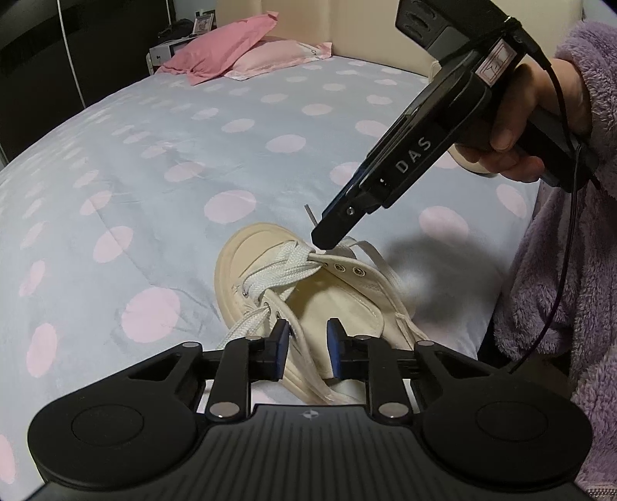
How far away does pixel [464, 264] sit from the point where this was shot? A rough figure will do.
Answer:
31 centimetres
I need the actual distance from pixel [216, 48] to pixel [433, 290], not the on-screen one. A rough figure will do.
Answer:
118 centimetres
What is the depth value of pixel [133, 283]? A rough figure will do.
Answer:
30 centimetres
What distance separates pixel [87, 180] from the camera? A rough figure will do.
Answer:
48 centimetres
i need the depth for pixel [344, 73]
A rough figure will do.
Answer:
82 centimetres
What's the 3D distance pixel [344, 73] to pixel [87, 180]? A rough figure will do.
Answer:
82 centimetres
